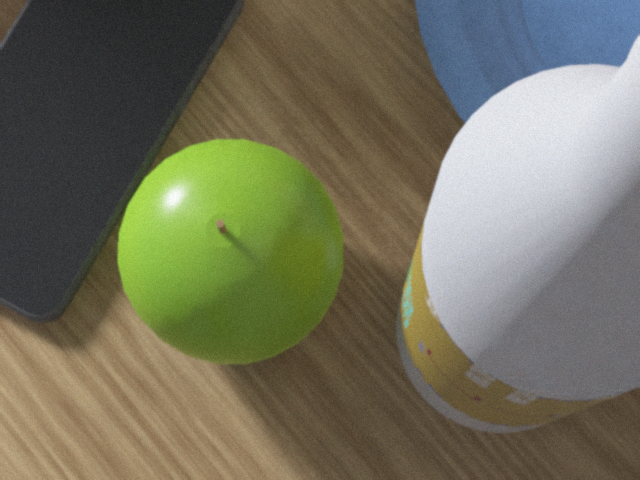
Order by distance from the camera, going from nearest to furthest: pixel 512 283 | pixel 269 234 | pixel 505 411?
pixel 512 283, pixel 505 411, pixel 269 234

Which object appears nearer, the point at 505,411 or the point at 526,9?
the point at 505,411

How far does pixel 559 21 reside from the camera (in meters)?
0.502

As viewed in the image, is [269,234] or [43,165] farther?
[43,165]

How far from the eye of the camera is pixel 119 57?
49.7cm

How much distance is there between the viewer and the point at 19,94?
49.5 centimetres

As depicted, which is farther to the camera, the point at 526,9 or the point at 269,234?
the point at 526,9

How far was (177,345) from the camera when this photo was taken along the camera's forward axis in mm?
439

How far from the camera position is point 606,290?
0.859 feet

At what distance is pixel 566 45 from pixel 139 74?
163mm

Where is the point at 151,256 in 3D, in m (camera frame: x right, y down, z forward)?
(-0.054, 0.005, 0.424)

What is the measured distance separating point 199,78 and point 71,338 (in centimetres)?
10.9

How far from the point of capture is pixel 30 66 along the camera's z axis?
49.7 centimetres

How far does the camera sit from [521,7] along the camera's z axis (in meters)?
0.503

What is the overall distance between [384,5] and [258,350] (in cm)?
15.4

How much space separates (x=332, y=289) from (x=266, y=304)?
0.029m

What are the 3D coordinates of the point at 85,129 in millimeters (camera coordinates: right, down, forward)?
(-88, -41, 492)

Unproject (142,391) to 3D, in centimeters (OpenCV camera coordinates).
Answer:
(-6.5, 5.5, 48.1)

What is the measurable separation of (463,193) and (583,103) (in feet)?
0.133

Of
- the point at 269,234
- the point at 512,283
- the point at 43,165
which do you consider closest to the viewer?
the point at 512,283

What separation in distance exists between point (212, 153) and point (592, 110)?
21.8cm

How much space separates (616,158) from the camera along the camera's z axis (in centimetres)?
21.9

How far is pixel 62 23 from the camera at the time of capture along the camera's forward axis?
1.642ft
